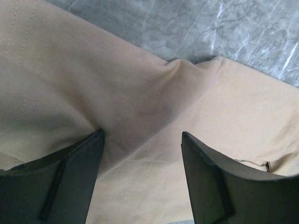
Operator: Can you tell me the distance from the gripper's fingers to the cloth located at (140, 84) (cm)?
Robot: 4.1 centimeters, roughly.
